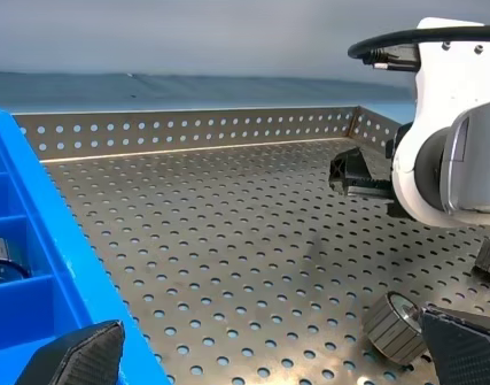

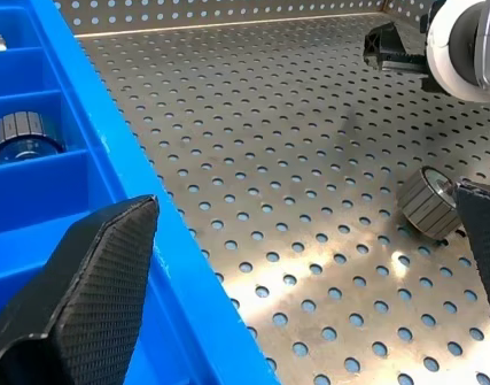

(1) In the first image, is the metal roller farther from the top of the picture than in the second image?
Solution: Yes
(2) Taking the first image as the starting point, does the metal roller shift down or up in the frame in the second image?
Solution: Up
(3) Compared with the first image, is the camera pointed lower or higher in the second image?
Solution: Lower
